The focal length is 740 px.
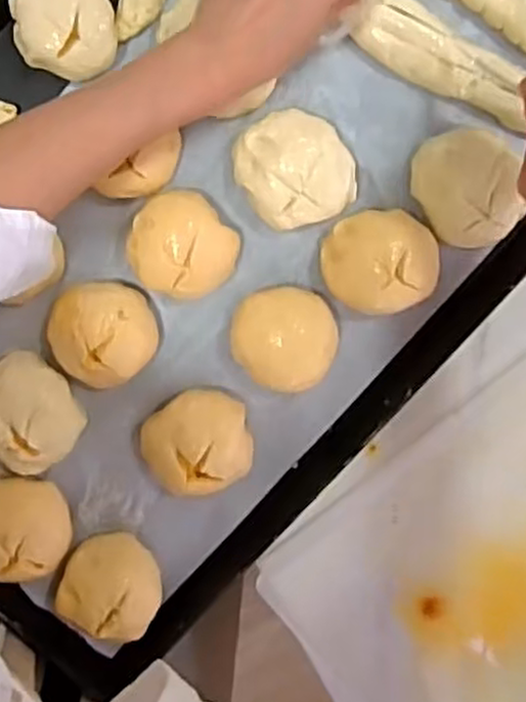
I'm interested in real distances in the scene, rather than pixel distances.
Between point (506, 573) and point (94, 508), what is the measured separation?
0.307 meters

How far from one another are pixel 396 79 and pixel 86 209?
0.234m

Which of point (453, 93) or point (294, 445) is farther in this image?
point (294, 445)

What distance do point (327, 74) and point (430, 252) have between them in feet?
0.464

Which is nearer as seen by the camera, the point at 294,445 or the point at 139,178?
the point at 139,178

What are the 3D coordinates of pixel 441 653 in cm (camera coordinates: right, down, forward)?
(12.8, 21.7, 60.0)

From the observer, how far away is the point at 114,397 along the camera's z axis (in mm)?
547

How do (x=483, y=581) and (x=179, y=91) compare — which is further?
(x=483, y=581)

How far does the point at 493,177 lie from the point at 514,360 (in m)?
0.140

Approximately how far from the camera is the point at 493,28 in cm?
49.5

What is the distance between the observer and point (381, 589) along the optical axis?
589 mm

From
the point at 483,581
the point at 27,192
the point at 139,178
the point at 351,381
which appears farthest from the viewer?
the point at 483,581

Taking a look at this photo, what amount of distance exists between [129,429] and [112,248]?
0.440ft

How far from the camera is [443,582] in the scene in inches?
23.33

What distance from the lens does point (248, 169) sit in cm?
49.1

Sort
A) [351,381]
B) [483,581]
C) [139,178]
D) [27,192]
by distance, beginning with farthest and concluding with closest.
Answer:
[483,581]
[351,381]
[139,178]
[27,192]

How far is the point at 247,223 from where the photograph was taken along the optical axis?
0.522 m

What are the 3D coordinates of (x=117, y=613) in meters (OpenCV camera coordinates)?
(-0.104, 0.180, 0.539)

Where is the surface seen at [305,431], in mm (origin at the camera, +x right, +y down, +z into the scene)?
(28, 54, 547)

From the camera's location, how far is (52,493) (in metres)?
0.545

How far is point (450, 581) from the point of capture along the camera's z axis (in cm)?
59.2

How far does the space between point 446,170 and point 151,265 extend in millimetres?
205

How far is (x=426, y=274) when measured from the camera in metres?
0.511
